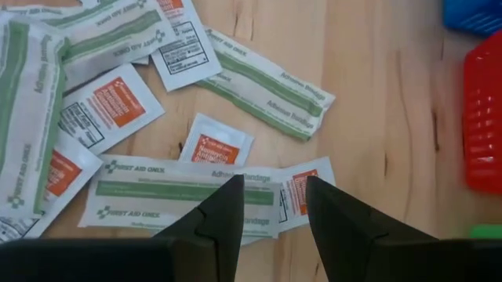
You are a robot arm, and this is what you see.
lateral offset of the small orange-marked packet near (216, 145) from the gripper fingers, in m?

0.029 meters left

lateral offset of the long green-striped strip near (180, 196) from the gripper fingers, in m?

0.046 meters left

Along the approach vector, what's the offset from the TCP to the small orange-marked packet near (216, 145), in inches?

1.1 inches

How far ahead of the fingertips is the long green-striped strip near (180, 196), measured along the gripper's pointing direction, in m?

0.012 meters

